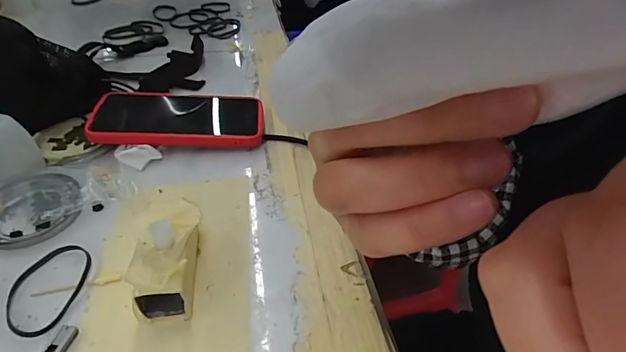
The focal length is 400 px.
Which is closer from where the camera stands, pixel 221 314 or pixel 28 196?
pixel 221 314

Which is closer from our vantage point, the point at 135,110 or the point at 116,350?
the point at 116,350

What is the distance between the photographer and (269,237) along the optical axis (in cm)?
32.4

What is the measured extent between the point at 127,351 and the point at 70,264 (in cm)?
9.0

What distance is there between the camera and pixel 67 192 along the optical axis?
1.143 ft

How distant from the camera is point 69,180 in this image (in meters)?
0.359

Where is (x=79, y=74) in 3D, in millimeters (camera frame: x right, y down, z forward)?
(-262, -114, 450)

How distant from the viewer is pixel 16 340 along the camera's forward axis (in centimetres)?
25.2

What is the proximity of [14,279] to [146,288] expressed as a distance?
121 mm

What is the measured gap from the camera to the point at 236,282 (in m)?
0.292

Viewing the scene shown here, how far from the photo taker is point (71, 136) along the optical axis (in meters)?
0.422

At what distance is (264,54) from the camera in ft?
1.854

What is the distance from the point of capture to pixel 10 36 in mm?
400

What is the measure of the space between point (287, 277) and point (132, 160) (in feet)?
0.640

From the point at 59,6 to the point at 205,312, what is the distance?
2.496 feet

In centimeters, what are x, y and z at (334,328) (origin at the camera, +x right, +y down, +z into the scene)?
(1.4, 10.1, 26.5)

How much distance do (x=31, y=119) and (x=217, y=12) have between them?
1.157 feet

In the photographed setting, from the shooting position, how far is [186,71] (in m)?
0.519

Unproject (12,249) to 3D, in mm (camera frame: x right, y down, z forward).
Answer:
(-231, 56, 308)

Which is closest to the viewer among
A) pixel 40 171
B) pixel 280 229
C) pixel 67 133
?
pixel 280 229

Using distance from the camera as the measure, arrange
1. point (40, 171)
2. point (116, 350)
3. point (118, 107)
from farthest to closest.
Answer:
point (118, 107), point (40, 171), point (116, 350)

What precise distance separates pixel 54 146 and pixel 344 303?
13.18 inches

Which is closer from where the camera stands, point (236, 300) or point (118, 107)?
point (236, 300)
